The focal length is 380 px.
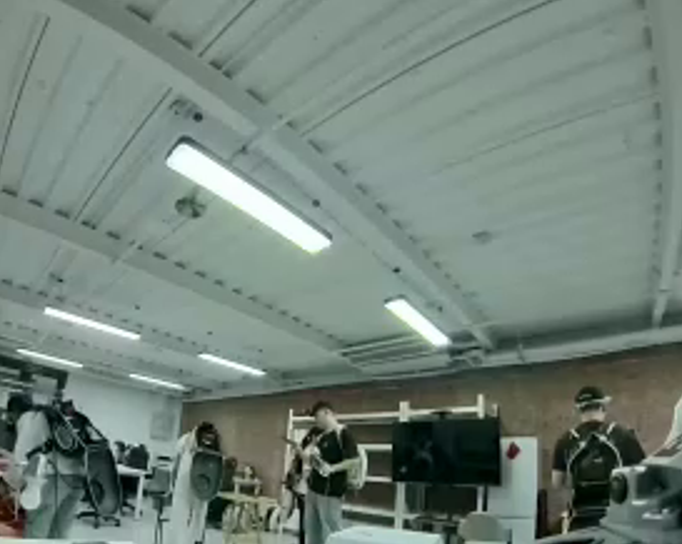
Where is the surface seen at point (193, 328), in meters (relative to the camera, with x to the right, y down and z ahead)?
(-2.023, 0.721, 4.928)

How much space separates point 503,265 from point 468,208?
3.024ft

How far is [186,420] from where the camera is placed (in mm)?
5147

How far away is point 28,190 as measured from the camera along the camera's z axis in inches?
96.61

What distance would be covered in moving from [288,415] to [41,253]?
3.780 meters

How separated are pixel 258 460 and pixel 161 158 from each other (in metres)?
4.150

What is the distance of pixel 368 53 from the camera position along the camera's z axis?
1.879m

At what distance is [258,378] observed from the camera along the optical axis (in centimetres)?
533.7

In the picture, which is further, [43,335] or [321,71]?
[43,335]

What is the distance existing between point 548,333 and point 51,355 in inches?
255.64

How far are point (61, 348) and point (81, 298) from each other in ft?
2.709

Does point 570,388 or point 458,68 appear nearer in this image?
point 458,68

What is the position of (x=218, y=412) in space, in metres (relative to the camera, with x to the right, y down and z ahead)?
(-1.885, 2.161, 5.359)

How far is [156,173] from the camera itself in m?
2.505

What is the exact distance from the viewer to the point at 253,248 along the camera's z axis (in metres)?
3.374

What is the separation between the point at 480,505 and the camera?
3.557m

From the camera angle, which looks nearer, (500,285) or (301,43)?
(301,43)

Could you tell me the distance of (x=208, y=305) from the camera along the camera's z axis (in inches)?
171.45

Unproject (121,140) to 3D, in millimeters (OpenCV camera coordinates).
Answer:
(-1346, -917, 2217)

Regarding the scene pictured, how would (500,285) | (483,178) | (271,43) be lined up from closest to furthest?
1. (271,43)
2. (483,178)
3. (500,285)

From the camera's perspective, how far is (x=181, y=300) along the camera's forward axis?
423.4 cm

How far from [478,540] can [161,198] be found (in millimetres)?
3962

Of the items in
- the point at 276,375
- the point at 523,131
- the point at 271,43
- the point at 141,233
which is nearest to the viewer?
the point at 271,43
